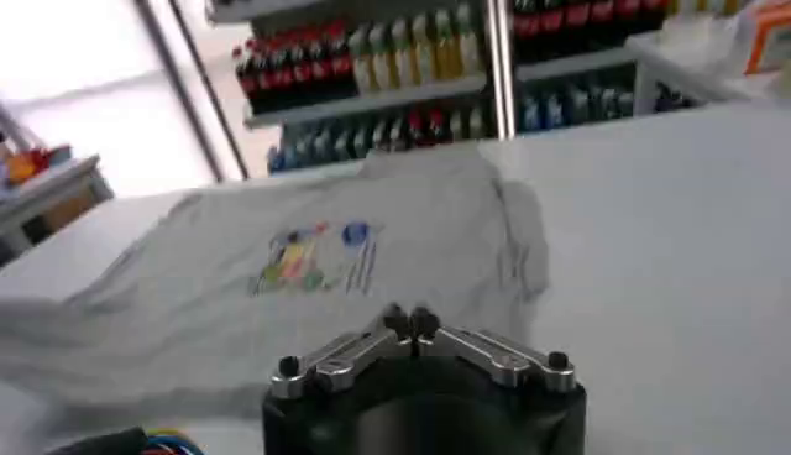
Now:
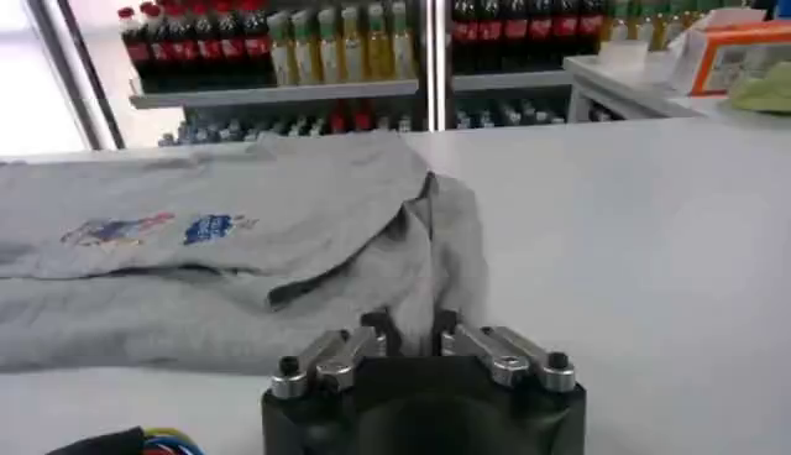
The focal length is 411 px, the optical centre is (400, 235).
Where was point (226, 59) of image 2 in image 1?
[316, 81]
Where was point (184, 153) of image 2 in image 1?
[315, 177]
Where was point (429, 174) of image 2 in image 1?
[502, 184]
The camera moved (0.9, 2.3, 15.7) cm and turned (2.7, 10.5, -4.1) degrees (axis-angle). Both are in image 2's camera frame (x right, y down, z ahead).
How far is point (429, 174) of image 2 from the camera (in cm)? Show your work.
In image 1: (502, 184)
Lens distortion: small
Corrected for the turn = (502, 184) rotated by (-2.7, -10.5, 4.1) degrees = (427, 209)
Parallax in y = 209 - 174 = 35 px
Pixels from centre = 209 - 235 = -26 px
Depth = (focal length * move down - pixels from centre * move ahead) / parallax = (411 * 2.3 - (-26) * 15.7) / 35 = (945.3 - (-408.2)) / 35 = 1353.5 / 35 = 38.7 cm
